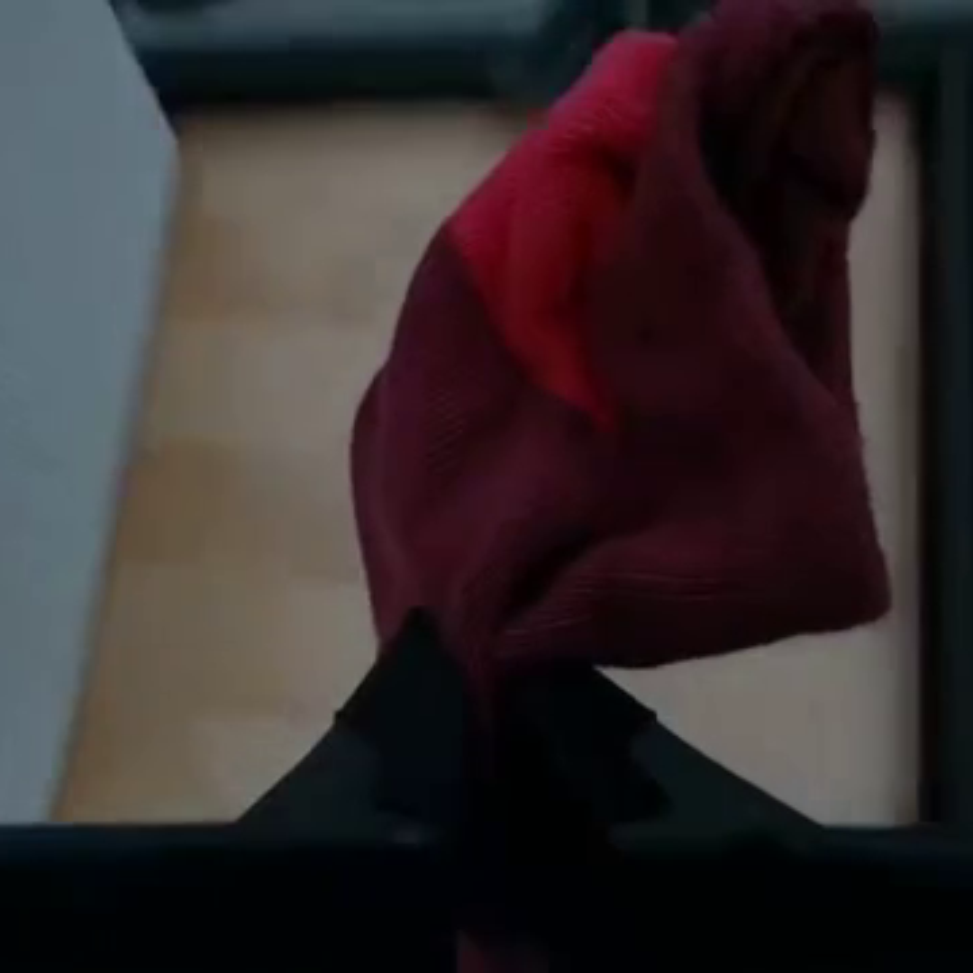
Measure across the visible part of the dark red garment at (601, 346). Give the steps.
Real size ≈ 5.2 cm
Edge pixels: (390, 352), (846, 341)
Apparent size = √((846 - 390)² + (352 - 341)²) = 456 px
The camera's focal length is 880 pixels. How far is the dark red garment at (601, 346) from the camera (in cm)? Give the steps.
Distance = focal length · real size / apparent size = 880 · 5.2 / 456 = 10.0 cm
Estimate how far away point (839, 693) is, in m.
0.235
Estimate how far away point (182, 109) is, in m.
0.319
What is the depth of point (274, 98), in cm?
31.2
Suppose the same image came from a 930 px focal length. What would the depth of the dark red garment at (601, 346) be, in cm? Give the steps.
Distance = focal length · real size / apparent size = 930 · 5.2 / 456 = 10.6 cm
